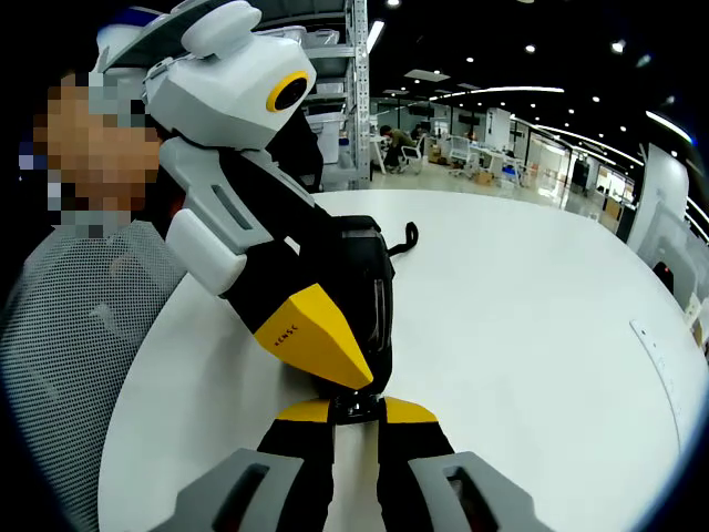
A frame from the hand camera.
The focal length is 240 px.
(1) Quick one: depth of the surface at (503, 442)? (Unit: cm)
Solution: 9.4
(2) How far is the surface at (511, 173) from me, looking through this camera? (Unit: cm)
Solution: 336.0
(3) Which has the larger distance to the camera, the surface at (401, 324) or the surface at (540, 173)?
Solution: surface at (540, 173)
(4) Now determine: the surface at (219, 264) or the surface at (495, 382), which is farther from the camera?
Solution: surface at (495, 382)
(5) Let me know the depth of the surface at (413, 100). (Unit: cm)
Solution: 414.0
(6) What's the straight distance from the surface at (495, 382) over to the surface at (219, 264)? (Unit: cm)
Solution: 16.7
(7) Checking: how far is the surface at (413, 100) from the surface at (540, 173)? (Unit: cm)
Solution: 328.8
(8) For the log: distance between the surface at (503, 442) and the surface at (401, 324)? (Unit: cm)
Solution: 11.4
